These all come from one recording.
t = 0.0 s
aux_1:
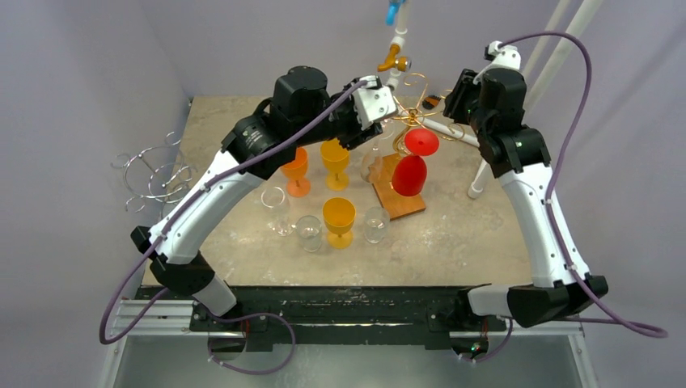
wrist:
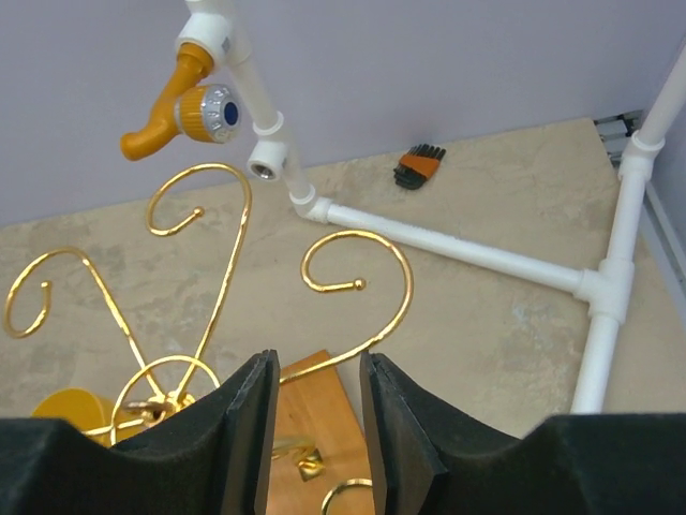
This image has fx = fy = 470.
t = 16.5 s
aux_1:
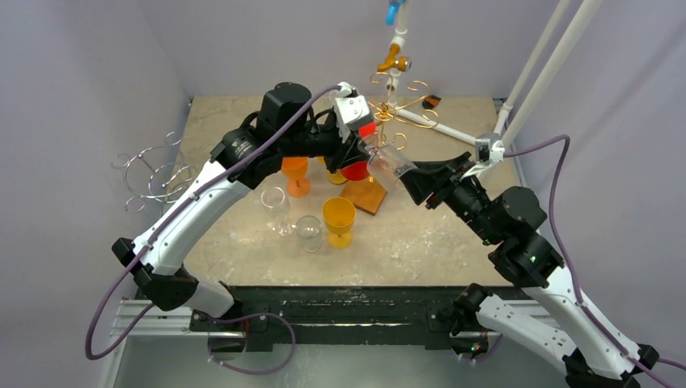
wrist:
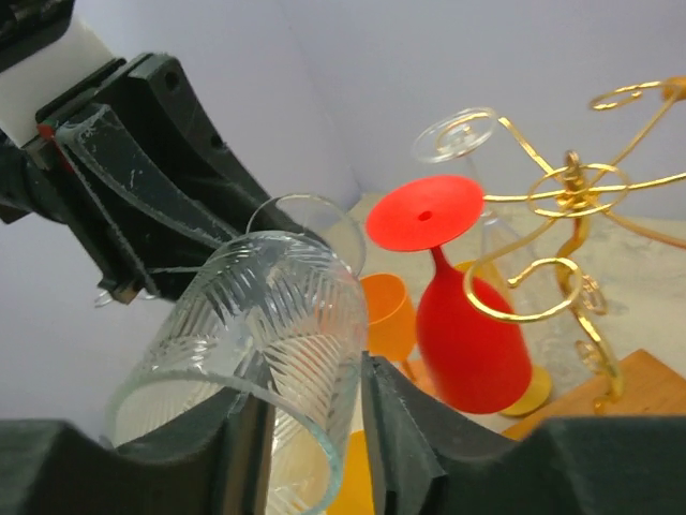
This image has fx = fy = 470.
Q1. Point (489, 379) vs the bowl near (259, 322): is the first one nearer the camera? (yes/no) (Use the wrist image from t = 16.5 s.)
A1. no

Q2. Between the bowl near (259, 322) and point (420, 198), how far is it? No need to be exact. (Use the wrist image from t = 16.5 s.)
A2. ~8 inches

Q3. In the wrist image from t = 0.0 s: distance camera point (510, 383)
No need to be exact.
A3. ~19 inches

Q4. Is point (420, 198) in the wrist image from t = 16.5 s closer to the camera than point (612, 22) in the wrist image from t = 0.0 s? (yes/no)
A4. yes

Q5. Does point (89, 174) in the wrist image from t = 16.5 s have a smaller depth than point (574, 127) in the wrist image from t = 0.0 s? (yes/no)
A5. yes

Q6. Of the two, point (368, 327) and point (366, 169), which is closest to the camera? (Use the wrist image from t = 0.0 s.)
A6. point (368, 327)

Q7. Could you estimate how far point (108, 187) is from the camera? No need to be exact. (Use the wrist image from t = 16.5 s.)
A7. ~7 inches

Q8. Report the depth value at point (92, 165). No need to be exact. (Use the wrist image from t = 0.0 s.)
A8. ~25 inches

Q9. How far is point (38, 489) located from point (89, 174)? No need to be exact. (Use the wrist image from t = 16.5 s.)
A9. ~7 inches

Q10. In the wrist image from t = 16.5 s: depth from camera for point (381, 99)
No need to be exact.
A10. ~35 inches

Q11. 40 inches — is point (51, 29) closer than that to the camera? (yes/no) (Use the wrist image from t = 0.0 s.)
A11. yes

